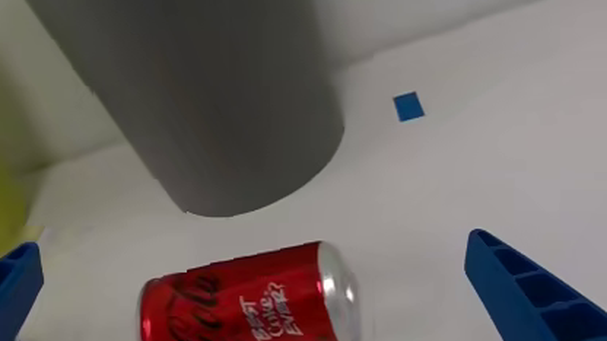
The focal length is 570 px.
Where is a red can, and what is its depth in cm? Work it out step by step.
Position in the image: (250, 327)
Opposite edges: (140, 335), (357, 291)
Apparent span = √((357 - 140)² + (335 - 291)²) = 221 px
Physical span ≈ 11.6 cm
Distance = focal length · physical span / apparent span = 570 · 11.6 / 221 = 29.9 cm
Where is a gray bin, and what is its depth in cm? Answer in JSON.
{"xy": [184, 56], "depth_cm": 34.7}
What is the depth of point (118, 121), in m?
0.408
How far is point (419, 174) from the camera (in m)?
0.380
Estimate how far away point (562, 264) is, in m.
0.283
